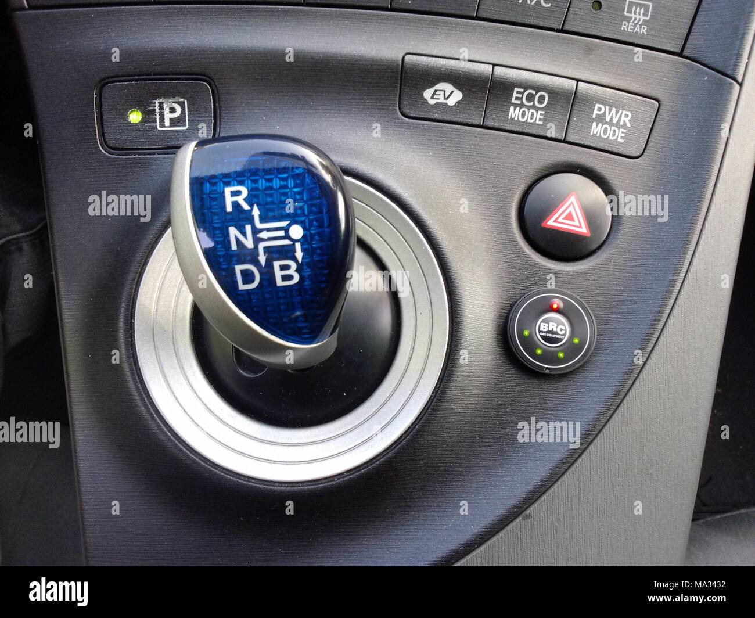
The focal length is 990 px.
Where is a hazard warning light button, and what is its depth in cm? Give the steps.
Location: (566, 216)
Edge pixels: (521, 208), (610, 224)
Span in pixels = sqrt((610 - 521)^2 + (224 - 208)^2) = 90 px
Actual span: about 2.7 cm
Depth = focal length * actual span / span in pixels = 990 * 2.7 / 90 = 29.7 cm
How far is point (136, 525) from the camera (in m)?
0.303
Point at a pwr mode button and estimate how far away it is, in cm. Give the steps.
Location: (611, 120)
Edge pixels: (571, 112), (651, 128)
Span in pixels = sqrt((651 - 571)^2 + (128 - 112)^2) = 82 px
Actual span: about 2.5 cm
Depth = focal length * actual span / span in pixels = 990 * 2.5 / 82 = 30.2 cm
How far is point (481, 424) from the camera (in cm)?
30.2
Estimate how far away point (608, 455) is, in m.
0.304
